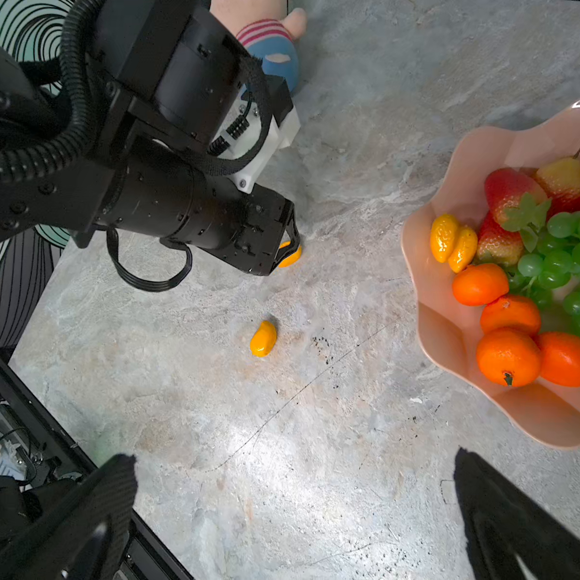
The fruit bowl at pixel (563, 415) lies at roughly 23.9 centimeters from the camera.
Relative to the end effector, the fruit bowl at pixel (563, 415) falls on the right.
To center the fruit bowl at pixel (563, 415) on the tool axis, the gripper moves 20.1 centimeters right and 10.0 centimeters down.
